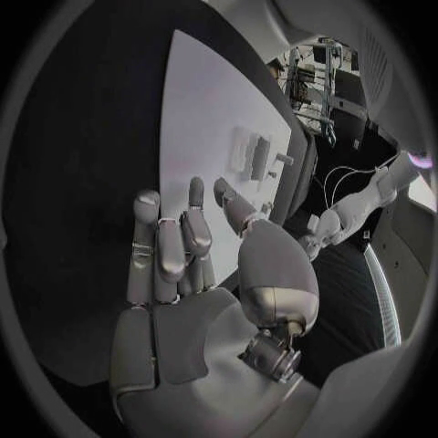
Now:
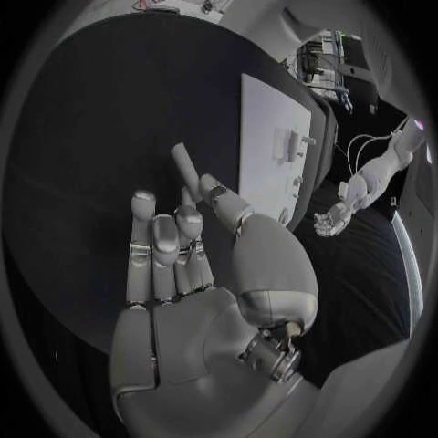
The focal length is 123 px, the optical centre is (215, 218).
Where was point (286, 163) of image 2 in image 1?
[251, 181]
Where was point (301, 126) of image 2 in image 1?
[278, 141]
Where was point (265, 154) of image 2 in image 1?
[216, 161]
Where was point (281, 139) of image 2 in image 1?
[245, 145]
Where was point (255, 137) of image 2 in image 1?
[195, 129]
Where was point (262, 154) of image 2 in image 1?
[209, 159]
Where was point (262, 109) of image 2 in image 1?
[214, 92]
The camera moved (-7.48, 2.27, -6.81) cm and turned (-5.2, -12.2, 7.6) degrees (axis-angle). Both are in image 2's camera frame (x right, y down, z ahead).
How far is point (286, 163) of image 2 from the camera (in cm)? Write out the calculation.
In image 1: (251, 181)
Lens distortion: too large to triangulate
Depth ~ 28.3 cm
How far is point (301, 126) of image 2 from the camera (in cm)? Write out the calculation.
In image 1: (278, 141)
Lens distortion: too large to triangulate
Depth ~ 27.6 cm
